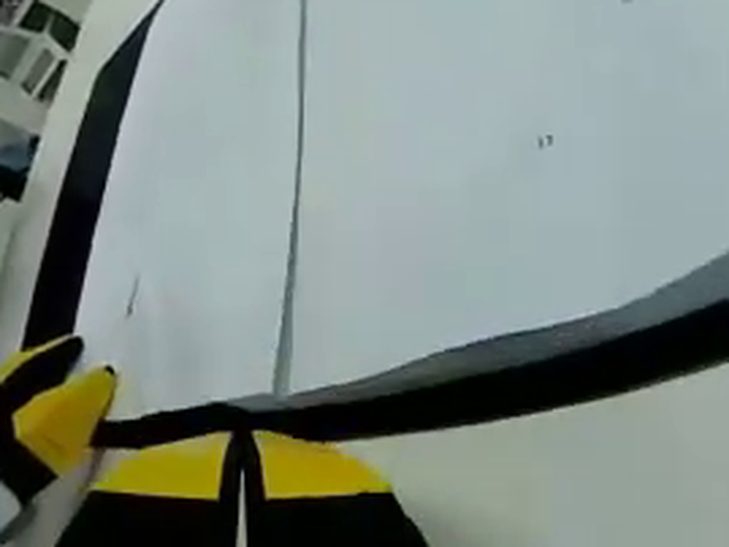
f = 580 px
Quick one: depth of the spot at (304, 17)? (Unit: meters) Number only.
0.19

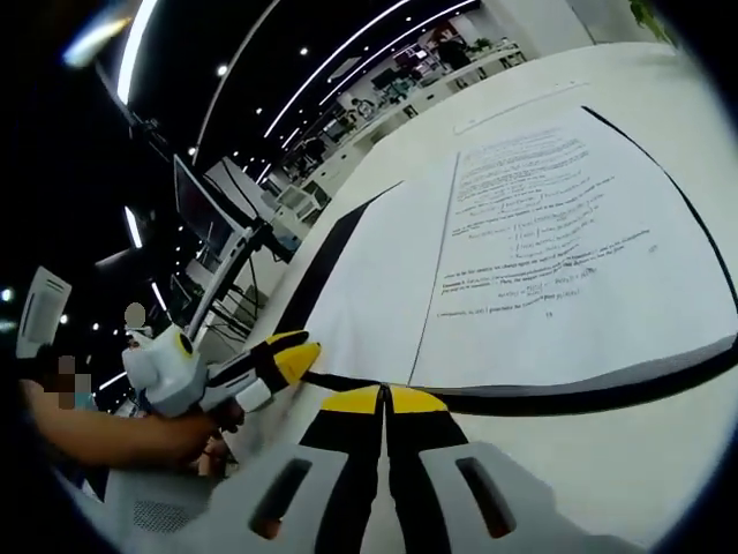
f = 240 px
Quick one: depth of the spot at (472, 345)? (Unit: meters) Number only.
0.11

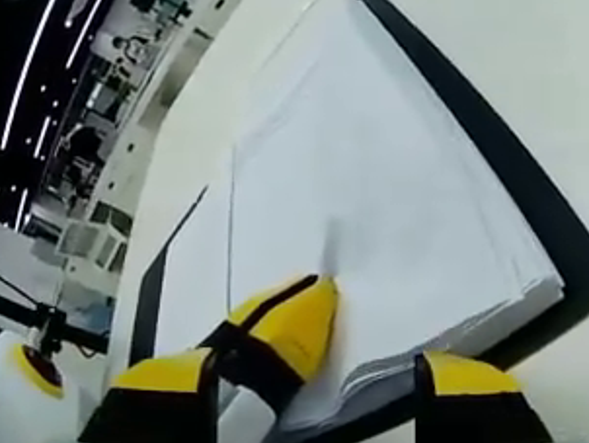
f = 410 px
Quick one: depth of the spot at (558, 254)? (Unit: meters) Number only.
0.11

